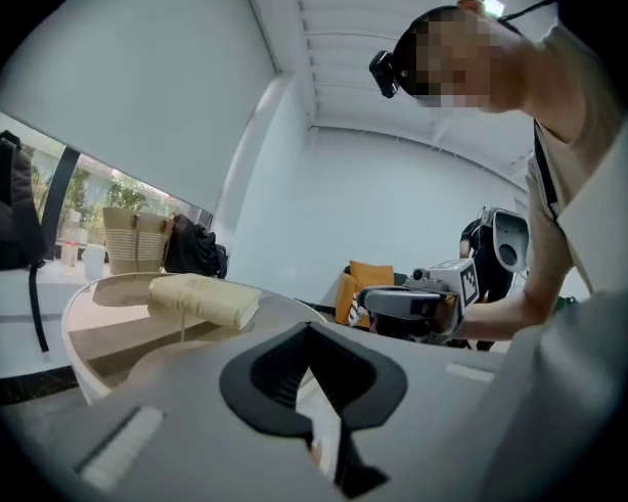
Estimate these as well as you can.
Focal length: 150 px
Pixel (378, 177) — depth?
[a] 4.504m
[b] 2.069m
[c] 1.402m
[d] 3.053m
b

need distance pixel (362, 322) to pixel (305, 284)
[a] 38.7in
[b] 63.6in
a

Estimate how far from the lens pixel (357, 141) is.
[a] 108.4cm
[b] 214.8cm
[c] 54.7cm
b

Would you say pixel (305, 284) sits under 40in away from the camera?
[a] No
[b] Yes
a

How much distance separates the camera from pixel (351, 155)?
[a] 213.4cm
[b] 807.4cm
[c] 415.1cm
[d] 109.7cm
a

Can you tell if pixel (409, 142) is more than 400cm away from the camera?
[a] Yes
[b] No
b

